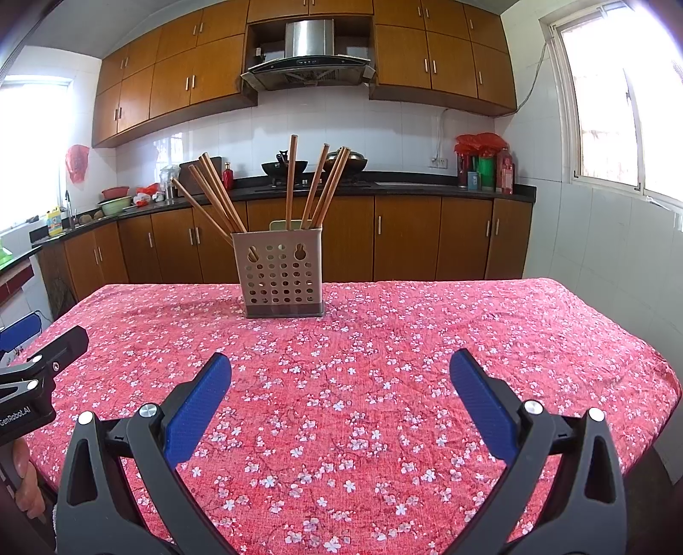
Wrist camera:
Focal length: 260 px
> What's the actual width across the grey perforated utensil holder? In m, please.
Looks like 0.128 metres.
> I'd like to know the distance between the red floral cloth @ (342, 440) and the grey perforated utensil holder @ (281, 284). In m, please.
Approximately 0.251 metres.
